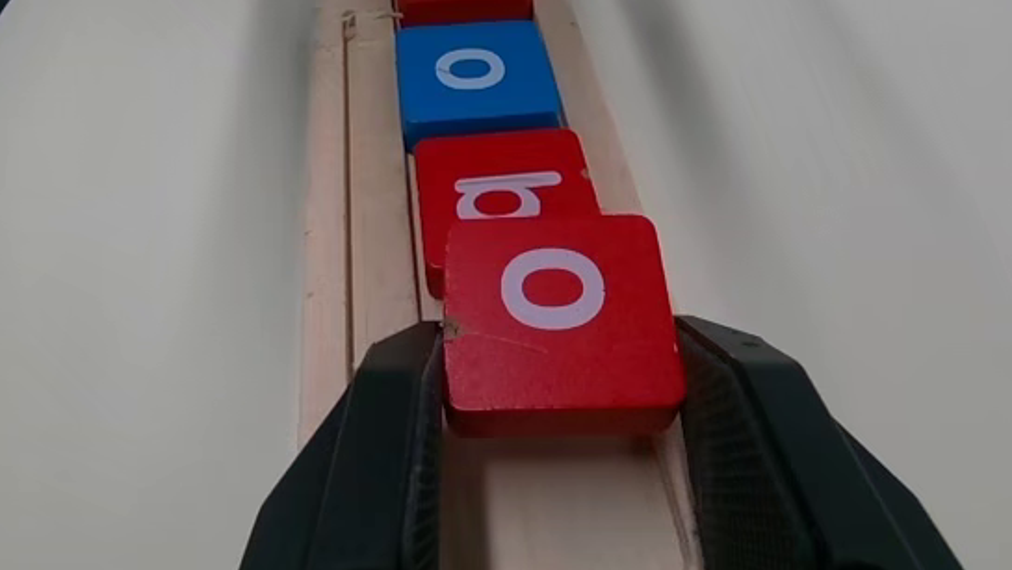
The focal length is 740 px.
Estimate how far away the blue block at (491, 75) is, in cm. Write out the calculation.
Actual size ≈ 2.9 cm
Edge pixels: (400, 90), (550, 66)
Size in the image = √((550 - 400)² + (90 - 66)²) = 152 px
Distance = focal length · actual size / size in the image = 740 · 2.9 / 152 = 14.1 cm
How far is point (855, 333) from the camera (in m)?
0.127
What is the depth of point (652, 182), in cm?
15.0
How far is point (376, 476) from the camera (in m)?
0.066
